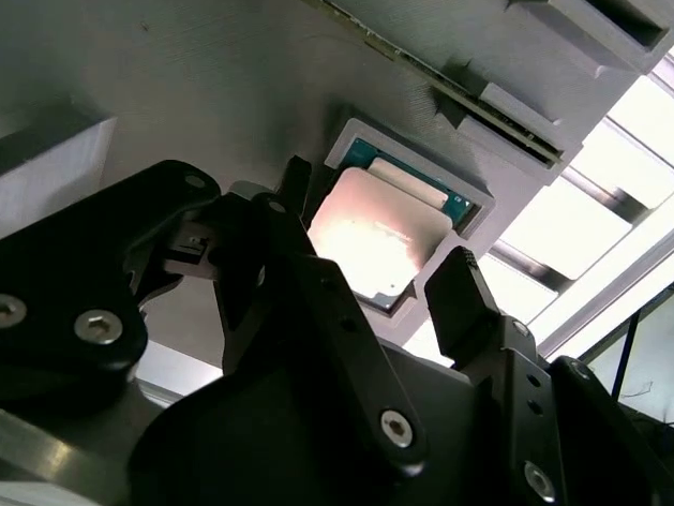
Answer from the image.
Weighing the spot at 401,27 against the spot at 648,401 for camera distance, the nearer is the spot at 401,27.
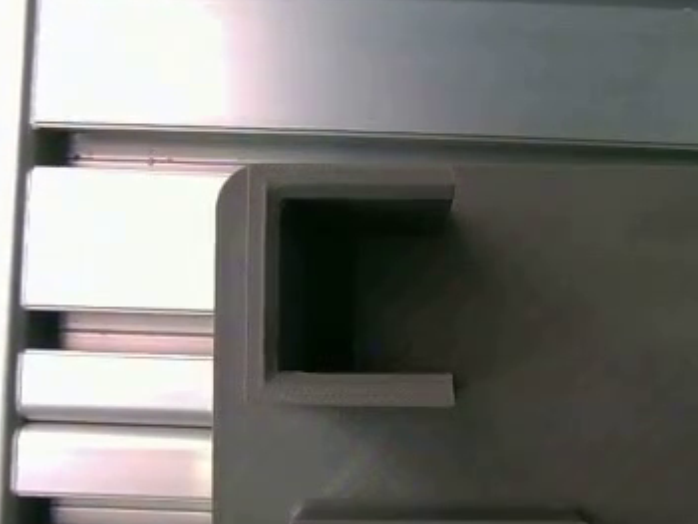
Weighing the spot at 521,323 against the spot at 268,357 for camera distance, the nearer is the spot at 268,357.
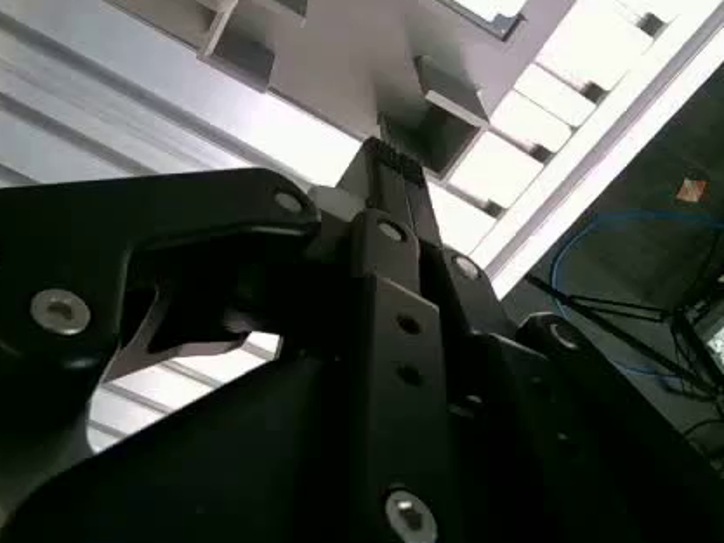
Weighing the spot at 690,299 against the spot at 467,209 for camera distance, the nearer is the spot at 467,209.
